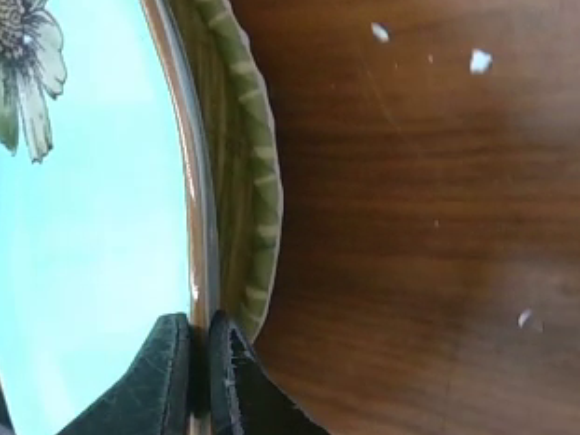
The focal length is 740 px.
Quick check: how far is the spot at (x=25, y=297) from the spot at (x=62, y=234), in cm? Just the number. 4.0
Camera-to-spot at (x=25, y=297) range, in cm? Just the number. 26.9
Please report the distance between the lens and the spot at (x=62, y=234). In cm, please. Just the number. 24.6
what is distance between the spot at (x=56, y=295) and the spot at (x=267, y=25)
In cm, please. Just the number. 12.0
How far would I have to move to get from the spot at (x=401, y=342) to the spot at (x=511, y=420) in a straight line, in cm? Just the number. 3.4
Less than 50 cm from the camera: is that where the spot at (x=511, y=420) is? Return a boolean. True
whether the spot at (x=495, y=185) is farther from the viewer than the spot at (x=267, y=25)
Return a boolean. False
